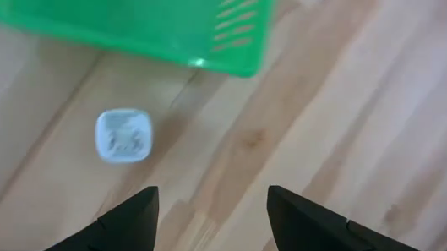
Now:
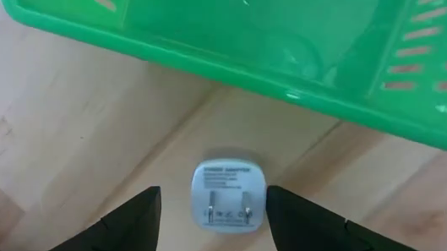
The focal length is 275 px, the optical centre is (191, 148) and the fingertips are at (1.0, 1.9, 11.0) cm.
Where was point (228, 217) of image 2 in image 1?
[126, 149]
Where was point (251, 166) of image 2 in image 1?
[137, 112]
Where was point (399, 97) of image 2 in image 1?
[219, 54]
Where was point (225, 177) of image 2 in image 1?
[121, 121]
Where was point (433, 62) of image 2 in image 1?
[230, 30]
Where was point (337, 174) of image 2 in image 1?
[198, 114]
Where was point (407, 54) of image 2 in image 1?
[220, 27]
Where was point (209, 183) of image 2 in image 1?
[110, 127]
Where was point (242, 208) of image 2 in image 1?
[136, 142]
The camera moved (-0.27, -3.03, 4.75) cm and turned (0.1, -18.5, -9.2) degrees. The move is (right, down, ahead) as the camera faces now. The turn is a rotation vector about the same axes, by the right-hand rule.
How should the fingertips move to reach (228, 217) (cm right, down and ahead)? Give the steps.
Same point in image 1: (126, 149)
Lens distortion: small
Without the rotation = (126, 149) rotated by (-0.1, 18.5, 9.2) degrees = (216, 146)
Disparity in y = 146 - 217 = -71 px
Pixels from centre = 146 - 148 = -2 px
Depth = (focal length · move down - pixels from centre · move ahead) / disparity = (275 · (-3.03) - (-2) · 4.75) / (-71) = (-833.25 - (-9.5)) / (-71) = -823.75 / (-71) = 11.6 cm
Right of the camera = (x - centre x) · depth / focal length = (228 - 191) · 11.6 / 275 = 1.6 cm
Down from the camera = (y - centre y) · depth / focal length = (217 - 148) · 11.6 / 275 = 2.9 cm
Offset = (right, down, depth) - fingertips = (1.6, 2.9, 11.6) - (1.0, 1.9, 11.0) = (0.6, 1.0, 0.6) cm
Would the fingertips close on that exact spot? maybe
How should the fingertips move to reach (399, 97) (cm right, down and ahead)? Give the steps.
Same point in image 1: (219, 54)
Lens distortion: small
Without the rotation = (219, 54) rotated by (-0.1, 18.5, 9.2) degrees = (332, 59)
Disparity in x = 332 - 399 = -67 px
Pixels from centre = 332 - 191 = 141 px
Depth = (focal length · move right - pixels from centre · move ahead) / disparity = (275 · (-0.27) - 141 · 4.75) / (-67) = (-74.25 - 669.75) / (-67) = -744 / (-67) = 11.1 cm
Right of the camera = (x - centre x) · depth / focal length = (399 - 191) · 11.1 / 275 = 8.4 cm
Down from the camera = (y - centre y) · depth / focal length = (97 - 148) · 11.1 / 275 = -2.1 cm
Offset = (right, down, depth) - fingertips = (8.4, -2.1, 11.1) - (1.0, 1.9, 11.0) = (7.4, -4.0, 0.1) cm
Would the fingertips close on that exact spot? no
